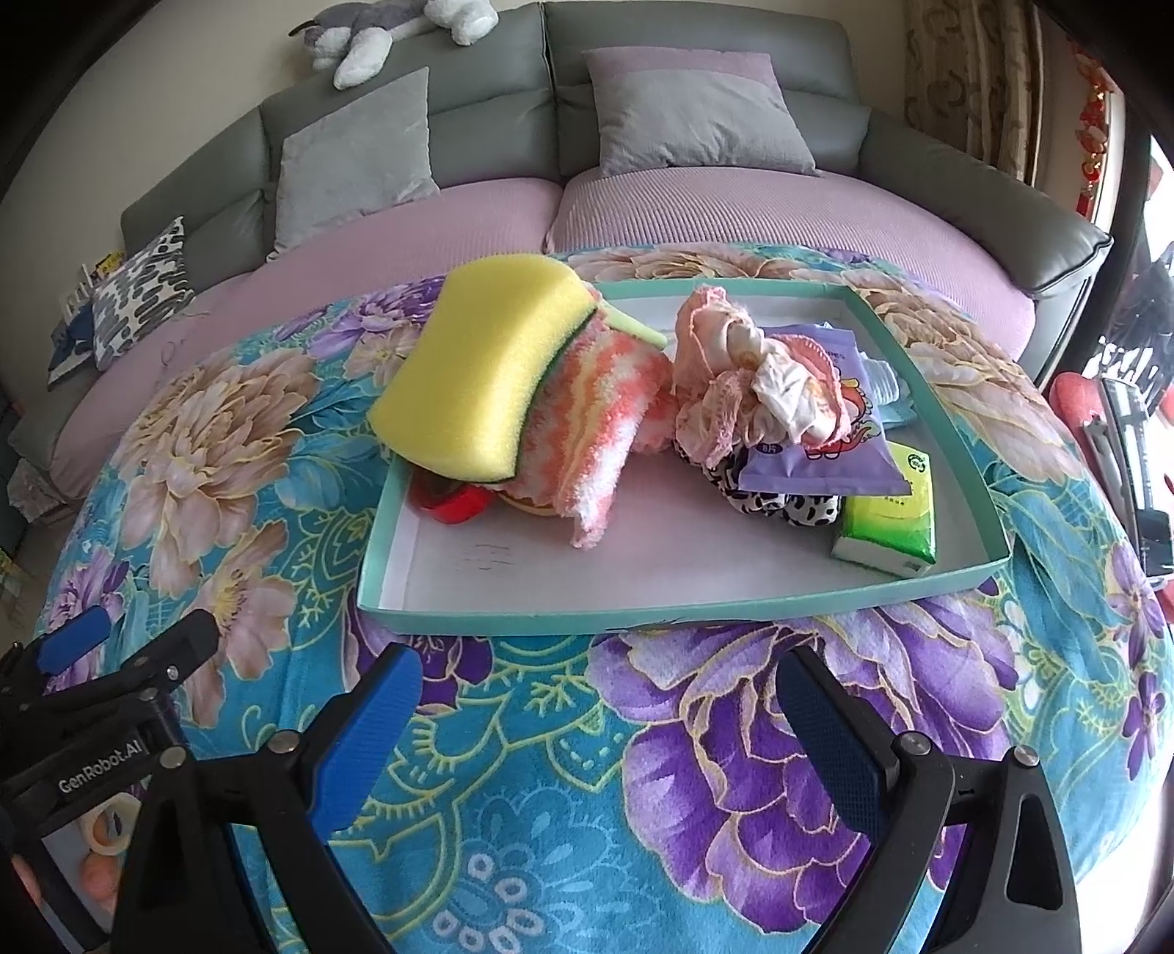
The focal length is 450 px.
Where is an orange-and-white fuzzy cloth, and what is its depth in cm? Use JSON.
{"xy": [605, 402], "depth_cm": 15.9}
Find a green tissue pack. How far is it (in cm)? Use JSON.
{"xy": [886, 534], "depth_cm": 16.0}
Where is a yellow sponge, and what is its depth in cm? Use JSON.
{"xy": [454, 409], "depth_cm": 15.5}
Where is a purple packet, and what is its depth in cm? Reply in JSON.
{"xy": [858, 465], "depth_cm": 13.9}
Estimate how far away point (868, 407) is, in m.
0.147
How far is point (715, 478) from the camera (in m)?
0.193
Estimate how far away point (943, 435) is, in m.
0.189
